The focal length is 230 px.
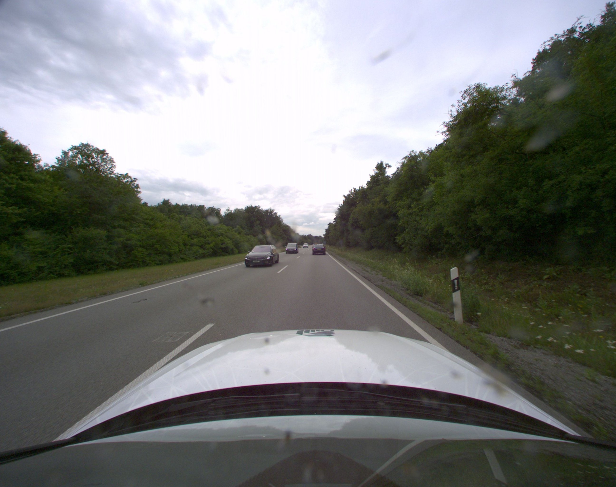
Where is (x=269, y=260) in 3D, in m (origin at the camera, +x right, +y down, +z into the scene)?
(-3.09, 1.28, 16.63)

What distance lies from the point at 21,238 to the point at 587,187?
28174 mm

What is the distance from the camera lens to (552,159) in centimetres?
628

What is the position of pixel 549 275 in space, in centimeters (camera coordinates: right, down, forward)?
(679, 96, 660)

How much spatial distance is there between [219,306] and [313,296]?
247cm

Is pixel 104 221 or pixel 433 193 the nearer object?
pixel 433 193

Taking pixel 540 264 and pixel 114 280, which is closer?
pixel 540 264

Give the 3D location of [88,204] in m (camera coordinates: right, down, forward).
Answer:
(-18.54, -3.10, 19.13)

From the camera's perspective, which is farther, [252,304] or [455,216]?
[455,216]

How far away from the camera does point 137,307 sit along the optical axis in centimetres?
571

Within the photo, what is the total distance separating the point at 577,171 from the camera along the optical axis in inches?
236

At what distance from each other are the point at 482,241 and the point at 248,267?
12745 mm

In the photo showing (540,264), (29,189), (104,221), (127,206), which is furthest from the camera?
(127,206)

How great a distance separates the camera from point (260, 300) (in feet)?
20.4

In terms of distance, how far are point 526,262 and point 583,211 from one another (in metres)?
2.31

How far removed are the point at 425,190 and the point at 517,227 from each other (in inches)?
360

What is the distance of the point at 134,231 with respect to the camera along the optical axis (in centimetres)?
2396

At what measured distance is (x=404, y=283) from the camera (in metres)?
8.00

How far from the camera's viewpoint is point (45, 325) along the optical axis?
450 cm

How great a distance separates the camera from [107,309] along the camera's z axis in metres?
5.63

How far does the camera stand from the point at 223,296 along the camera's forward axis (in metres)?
6.75

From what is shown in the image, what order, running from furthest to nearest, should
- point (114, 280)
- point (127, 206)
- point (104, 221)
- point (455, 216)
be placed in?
point (127, 206), point (104, 221), point (114, 280), point (455, 216)

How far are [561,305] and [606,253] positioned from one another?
6.87ft
